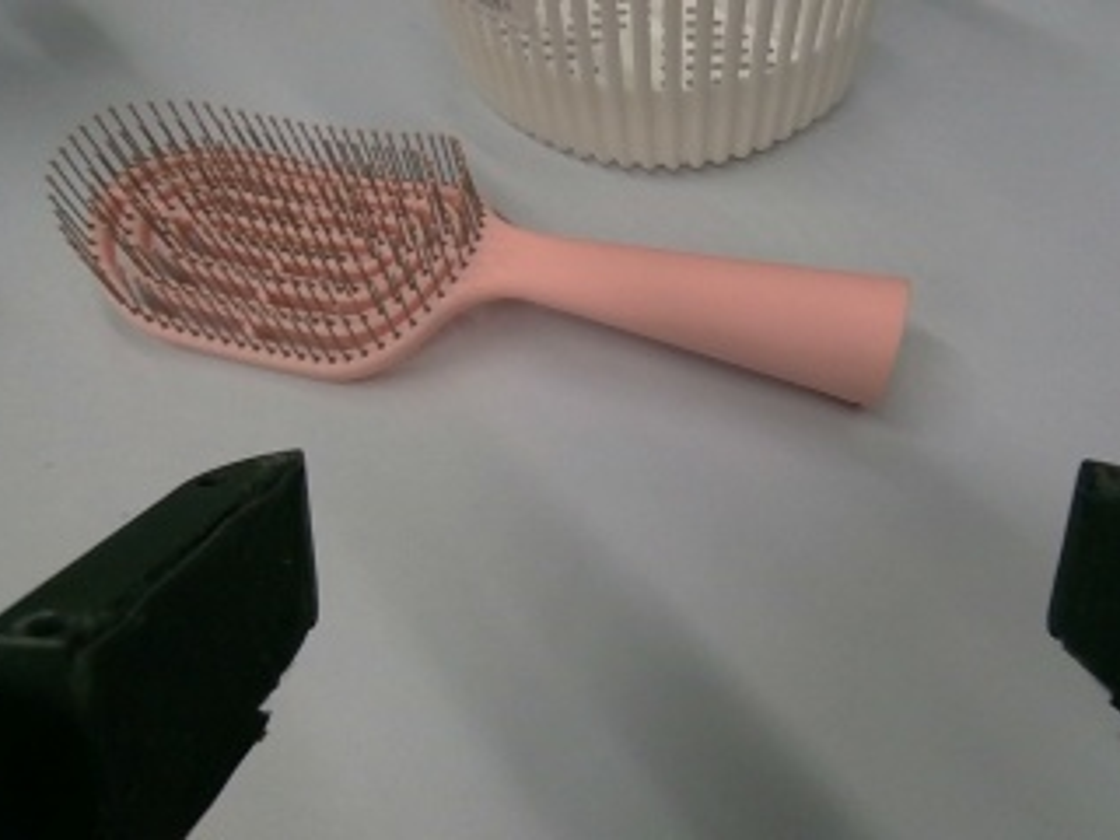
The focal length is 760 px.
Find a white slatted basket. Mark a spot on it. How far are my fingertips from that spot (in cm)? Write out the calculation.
Where the fingertips would meet: pixel (664, 464), depth ≈ 11.2 cm
White slatted basket: pixel (649, 82), depth ≈ 20.3 cm
Forward = object depth - fingertip depth = 20.3 - 11.2 = 9.1 cm
Right of the fingertips ≈ 0.3 cm
Down from the fingertips ≈ -9.7 cm
Total distance = √(forward² + right² + down²) = √(9.1² + 0.3² + (-9.7)²) = 13.3 cm
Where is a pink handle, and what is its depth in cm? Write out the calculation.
Location: (803, 323)
Edges: (478, 281), (897, 343)
Apparent span = √((897 - 478)² + (343 - 281)²) = 424 px
Physical span ≈ 10.1 cm
Distance from the camera = focal length · physical span / apparent span = 760 · 10.1 / 424 = 18.1 cm
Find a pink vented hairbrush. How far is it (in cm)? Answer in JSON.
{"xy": [288, 239], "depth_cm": 21.7}
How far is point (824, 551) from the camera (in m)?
0.17
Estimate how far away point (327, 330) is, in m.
0.20
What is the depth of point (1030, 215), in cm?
21.5
